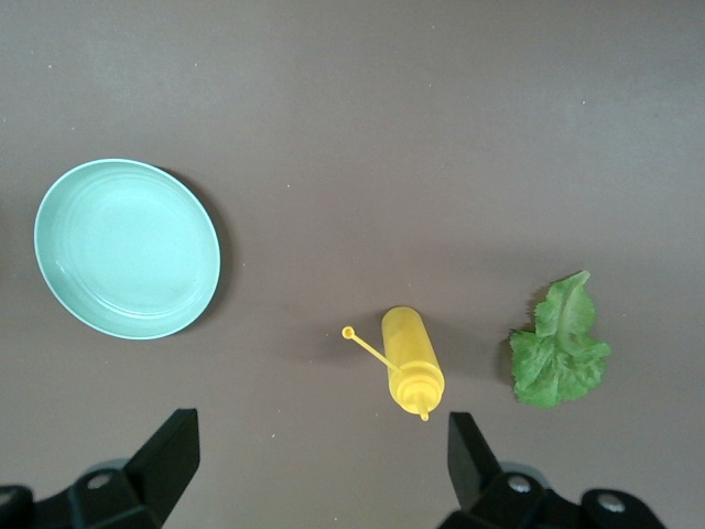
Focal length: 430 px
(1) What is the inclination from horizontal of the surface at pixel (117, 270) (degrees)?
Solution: About 2°.
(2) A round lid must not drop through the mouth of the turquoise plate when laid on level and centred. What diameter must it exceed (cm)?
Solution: About 18.8 cm.
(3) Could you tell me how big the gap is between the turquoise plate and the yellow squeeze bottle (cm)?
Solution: About 14.7 cm.
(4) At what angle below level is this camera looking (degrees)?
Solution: About 75°.
